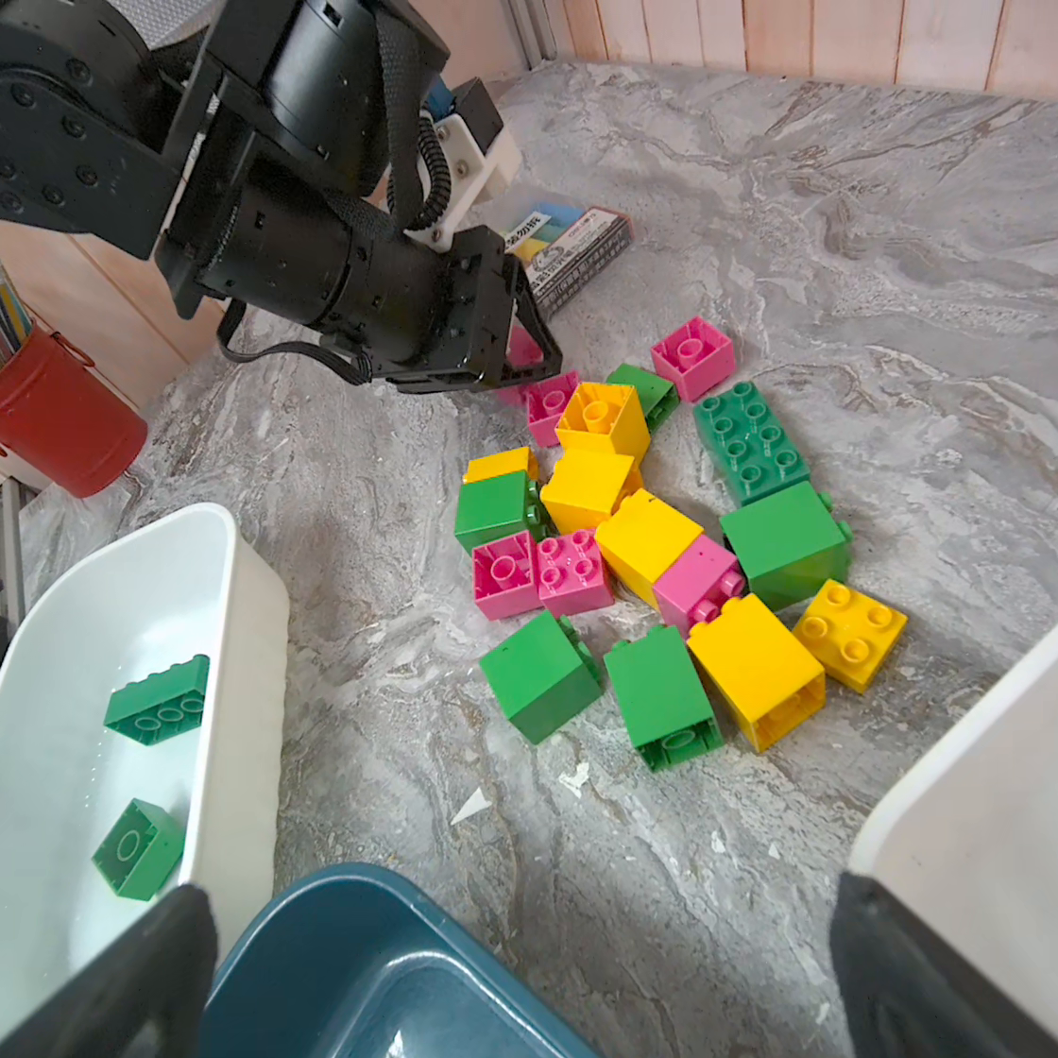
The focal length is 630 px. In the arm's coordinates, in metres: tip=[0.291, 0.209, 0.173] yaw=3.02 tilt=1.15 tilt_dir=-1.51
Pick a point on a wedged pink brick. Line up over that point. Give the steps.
Wedged pink brick: at (574, 580)
Spot straight below the gripper: (689, 994)
Offset right in the image: about -0.025 m
Offset up in the image: about 0.153 m
Image right, in the arm's axes = (cos(yaw), sin(yaw)) = (cos(3.02), sin(3.02)) = (-0.993, 0.121)
Image up, in the arm's axes = (-sin(yaw), cos(yaw)) = (-0.121, -0.993)
Move = offset right * image right + offset up * image up = -0.025 * (-0.993, 0.121) + 0.153 * (-0.121, -0.993) = (0.006, -0.155) m
New position = tip + move = (0.291, 0.209) + (0.006, -0.155) = (0.297, 0.054) m
Length of the move = sqrt(0.006^2 + (-0.155)^2) = 0.155 m
Lined up before moving (within 0.02 m)? 0.155 >= 0.02, so no
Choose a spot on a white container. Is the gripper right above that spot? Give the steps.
White container: at (14, 914)
Spot straight below the gripper: (689, 994)
Offset right in the image: about -0.324 m
Offset up in the image: about 0.041 m
Image right, in the arm's axes = (cos(yaw), sin(yaw)) = (cos(3.02), sin(3.02)) = (-0.993, 0.121)
Image up, in the arm's axes = (-sin(yaw), cos(yaw)) = (-0.121, -0.993)
Move = offset right * image right + offset up * image up = -0.324 * (-0.993, 0.121) + 0.041 * (-0.121, -0.993) = (0.317, -0.080) m
New position = tip + move = (0.291, 0.209) + (0.317, -0.080) = (0.608, 0.129) m
Length of the move = sqrt(0.317^2 + (-0.080)^2) = 0.327 m
Lined up (within 0.02 m)? 0.327 >= 0.02, so no
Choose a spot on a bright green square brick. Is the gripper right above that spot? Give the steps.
Bright green square brick: at (669, 718)
Spot straight below the gripper: (689, 994)
Offset right in the image: about 0.011 m (as if seen from straight overhead; perspective puts the point's pixel left of the landing spot)
Offset up in the image: about 0.079 m
Image right, in the arm's axes = (cos(yaw), sin(yaw)) = (cos(3.02), sin(3.02)) = (-0.993, 0.121)
Image up, in the arm's axes = (-sin(yaw), cos(yaw)) = (-0.121, -0.993)
Move = offset right * image right + offset up * image up = 0.011 * (-0.993, 0.121) + 0.079 * (-0.121, -0.993) = (-0.020, -0.077) m
New position = tip + move = (0.291, 0.209) + (-0.020, -0.077) = (0.271, 0.132) m
Length of the move = sqrt((-0.020)^2 + (-0.077)^2) = 0.080 m
Lined up (within 0.02 m)? 0.080 >= 0.02, so no
